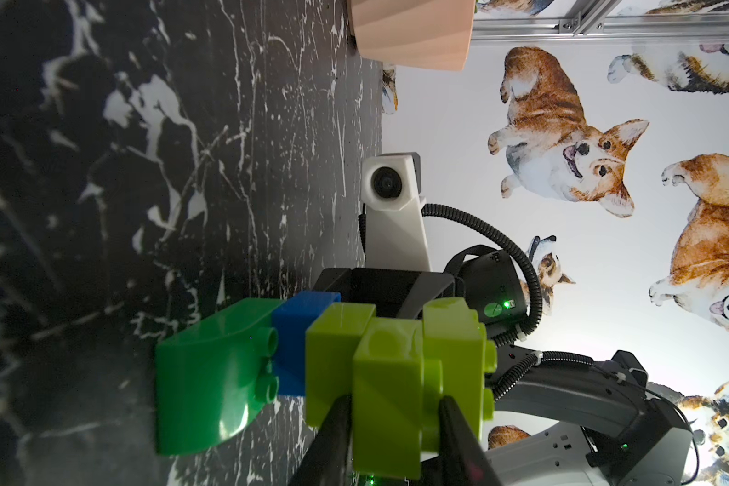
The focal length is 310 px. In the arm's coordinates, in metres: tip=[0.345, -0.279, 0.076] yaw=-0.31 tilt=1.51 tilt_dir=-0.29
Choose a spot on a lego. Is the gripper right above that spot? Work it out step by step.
Lego: pixel (216, 380)
Going straight down, the gripper lands at: (235, 404)
Offset right in the picture ≈ -0.002 m
Offset up in the picture ≈ 0.012 m
Picture right, in the arm's axes = (cos(yaw), sin(yaw)) = (cos(-0.31), sin(-0.31)) = (0.952, -0.305)
Picture up, in the arm's axes = (-sin(yaw), cos(yaw)) = (0.305, 0.952)
Move = offset right * picture right + offset up * picture up = -0.002 * (0.952, -0.305) + 0.012 * (0.305, 0.952) = (0.002, 0.012) m
Goal = tip + move = (0.345, -0.279) + (0.002, 0.012) = (0.347, -0.267) m
Length of the move = sqrt(0.002^2 + 0.012^2) = 0.012 m
Lined up (within 0.02 m)? 0.012 < 0.02, so yes
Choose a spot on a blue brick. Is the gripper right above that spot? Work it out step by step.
Blue brick: pixel (304, 307)
Going straight down, the gripper lands at: (235, 404)
Offset right in the picture ≈ 0.030 m
Offset up in the picture ≈ 0.014 m
Picture right, in the arm's axes = (cos(yaw), sin(yaw)) = (cos(-0.31), sin(-0.31)) = (0.952, -0.305)
Picture up, in the arm's axes = (-sin(yaw), cos(yaw)) = (0.305, 0.952)
Move = offset right * picture right + offset up * picture up = 0.030 * (0.952, -0.305) + 0.014 * (0.305, 0.952) = (0.033, 0.004) m
Goal = tip + move = (0.345, -0.279) + (0.033, 0.004) = (0.378, -0.275) m
Length of the move = sqrt(0.033^2 + 0.004^2) = 0.033 m
Lined up (within 0.02 m)? 0.033 >= 0.02, so no
